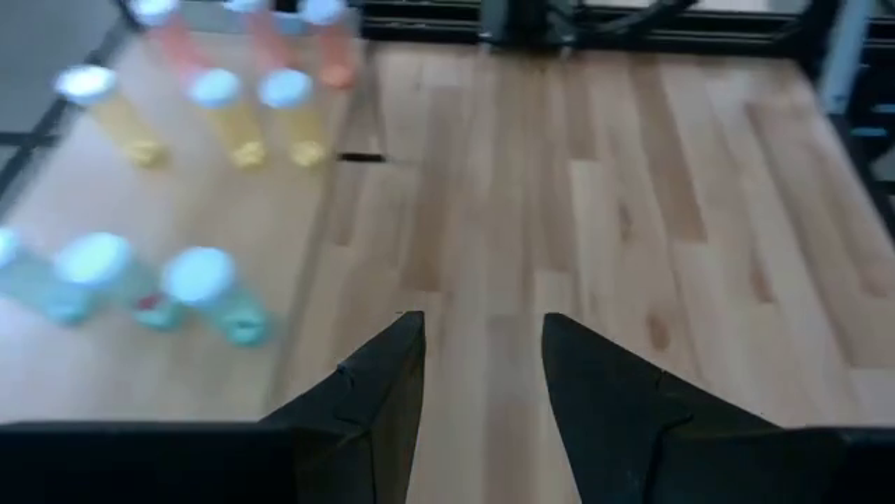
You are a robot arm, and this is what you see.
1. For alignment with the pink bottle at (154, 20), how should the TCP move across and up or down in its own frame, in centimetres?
20.9 cm to the left; 10.1 cm up.
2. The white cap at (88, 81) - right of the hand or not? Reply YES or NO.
NO.
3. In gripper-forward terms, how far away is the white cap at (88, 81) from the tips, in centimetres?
Around 18.2 cm.
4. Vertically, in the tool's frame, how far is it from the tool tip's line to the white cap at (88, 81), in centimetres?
6.1 cm up.
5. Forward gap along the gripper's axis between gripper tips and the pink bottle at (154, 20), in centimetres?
Around 23.8 cm.
